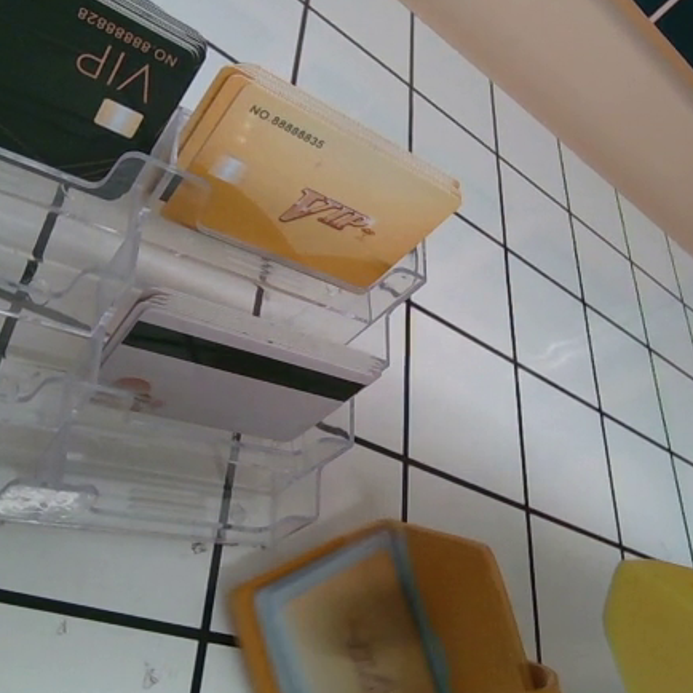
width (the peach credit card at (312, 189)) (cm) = 5.3
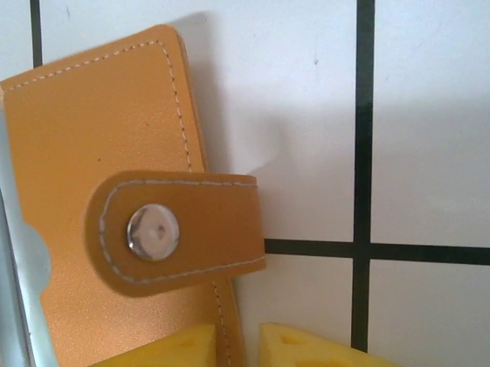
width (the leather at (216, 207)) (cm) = 2.2
